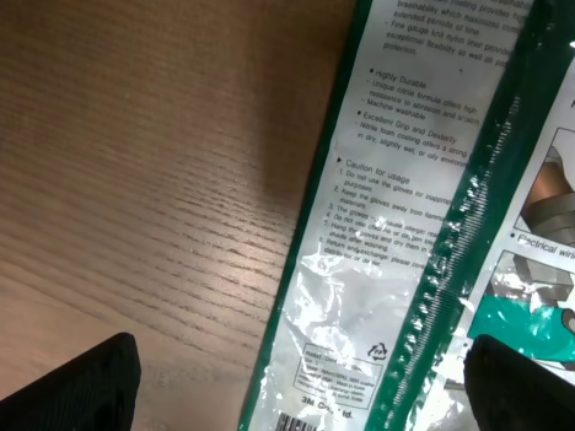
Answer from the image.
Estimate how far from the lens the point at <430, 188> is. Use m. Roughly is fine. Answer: 0.15
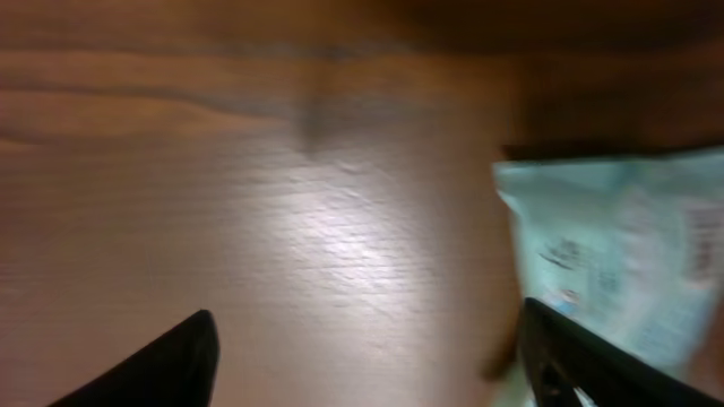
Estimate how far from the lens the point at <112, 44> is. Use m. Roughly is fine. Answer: 0.12
